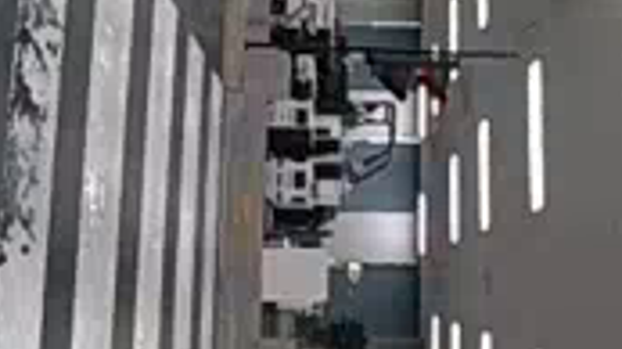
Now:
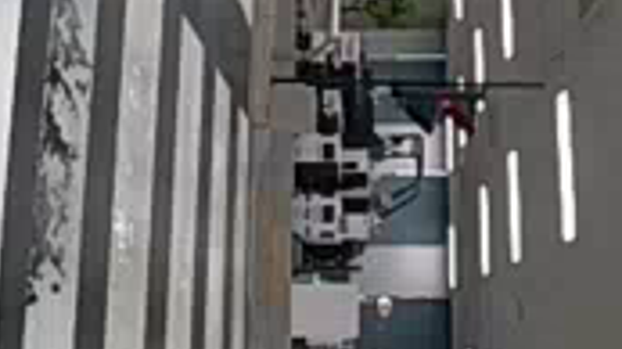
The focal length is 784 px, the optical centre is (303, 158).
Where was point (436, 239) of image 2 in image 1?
[407, 206]
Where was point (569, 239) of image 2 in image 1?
[537, 209]
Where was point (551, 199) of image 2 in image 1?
[521, 169]
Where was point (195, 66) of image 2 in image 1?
[169, 24]
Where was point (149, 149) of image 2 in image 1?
[120, 111]
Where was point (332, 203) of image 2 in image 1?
[304, 168]
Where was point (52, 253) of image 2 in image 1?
[21, 215]
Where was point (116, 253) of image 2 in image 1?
[87, 215]
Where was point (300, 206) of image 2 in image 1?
[272, 171]
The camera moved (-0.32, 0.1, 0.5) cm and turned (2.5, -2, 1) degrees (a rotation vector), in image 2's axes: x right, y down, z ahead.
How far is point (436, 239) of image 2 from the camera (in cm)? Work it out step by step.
Match in image 1: (407, 206)
Lens distortion: small
Without the rotation = (407, 206) rotated by (-2.5, 2, -1) degrees = (437, 239)
Parallax in x = 437 − 436 = 1 px, too small to triangulate
Estimated depth ≈ 1429.5 cm
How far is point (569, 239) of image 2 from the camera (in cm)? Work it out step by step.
Match in image 1: (537, 209)
Lens distortion: small
Without the rotation = (537, 209) rotated by (-2.5, 2, -1) degrees = (569, 240)
Parallax in y = 240 − 239 = 1 px, too small to triangulate
Estimated depth ≈ 640.4 cm
